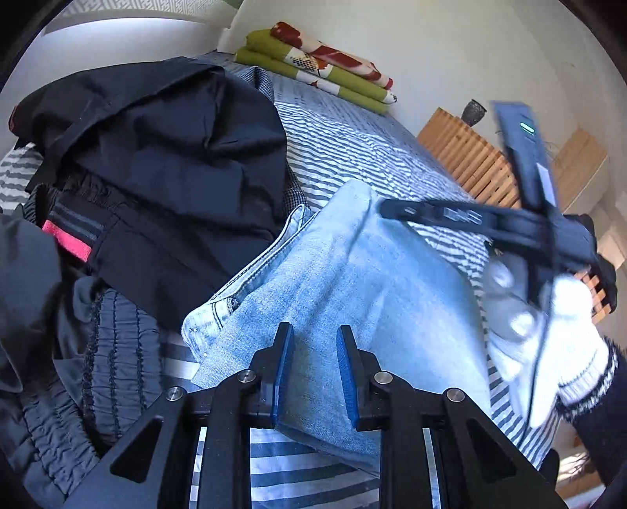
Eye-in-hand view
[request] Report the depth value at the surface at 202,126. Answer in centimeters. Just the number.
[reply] 14.0
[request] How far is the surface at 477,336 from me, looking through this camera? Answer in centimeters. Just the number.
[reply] 20.9
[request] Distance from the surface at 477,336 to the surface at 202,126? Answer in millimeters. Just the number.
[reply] 321
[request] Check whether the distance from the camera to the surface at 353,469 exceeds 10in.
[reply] no
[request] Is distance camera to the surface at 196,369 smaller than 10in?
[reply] yes
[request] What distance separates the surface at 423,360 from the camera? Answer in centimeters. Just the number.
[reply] 16.2
